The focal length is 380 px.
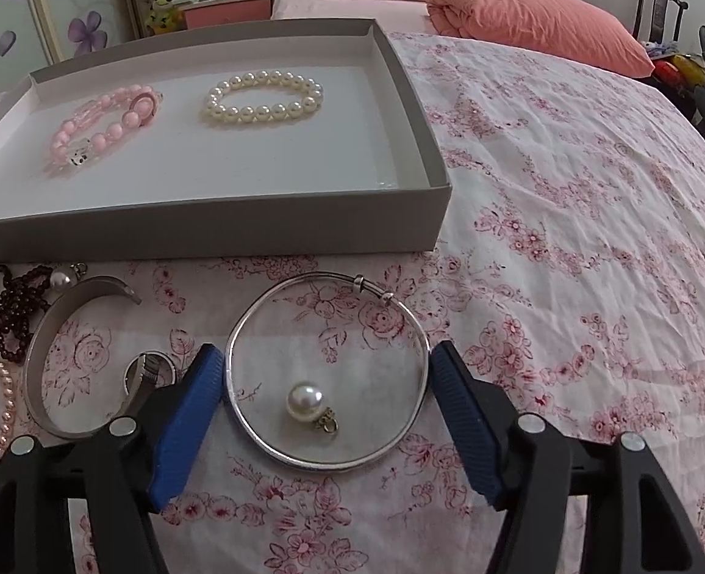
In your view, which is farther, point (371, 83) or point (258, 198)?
point (371, 83)

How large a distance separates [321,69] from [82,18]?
177.8 cm

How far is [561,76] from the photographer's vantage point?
0.28 meters

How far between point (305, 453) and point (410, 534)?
0.04 metres

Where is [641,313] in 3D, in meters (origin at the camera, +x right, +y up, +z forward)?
(0.138, -0.016, 0.140)

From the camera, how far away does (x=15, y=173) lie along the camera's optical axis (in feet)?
0.58

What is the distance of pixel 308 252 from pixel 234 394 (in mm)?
61

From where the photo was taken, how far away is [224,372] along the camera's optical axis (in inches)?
4.68

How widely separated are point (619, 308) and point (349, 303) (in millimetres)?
124

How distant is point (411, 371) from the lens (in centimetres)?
12.5

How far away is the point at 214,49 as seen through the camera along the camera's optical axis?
9.42 inches

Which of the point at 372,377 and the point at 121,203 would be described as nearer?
the point at 372,377

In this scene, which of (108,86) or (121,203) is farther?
(108,86)

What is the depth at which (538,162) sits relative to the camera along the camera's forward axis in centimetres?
19.5

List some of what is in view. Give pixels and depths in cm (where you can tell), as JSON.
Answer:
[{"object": "pink bead bracelet", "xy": [103, 127]}, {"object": "grey tray", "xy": [183, 231], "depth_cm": 12.8}, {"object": "small ring", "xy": [149, 369]}, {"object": "pink floral tablecloth", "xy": [573, 286], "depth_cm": 14.7}, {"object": "loose pearl pendant", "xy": [308, 402], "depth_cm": 10.9}, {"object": "white pearl bracelet", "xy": [265, 97]}]

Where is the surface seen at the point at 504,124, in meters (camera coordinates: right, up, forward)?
(0.102, 0.104, 0.216)

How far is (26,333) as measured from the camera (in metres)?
0.12

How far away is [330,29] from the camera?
241 millimetres
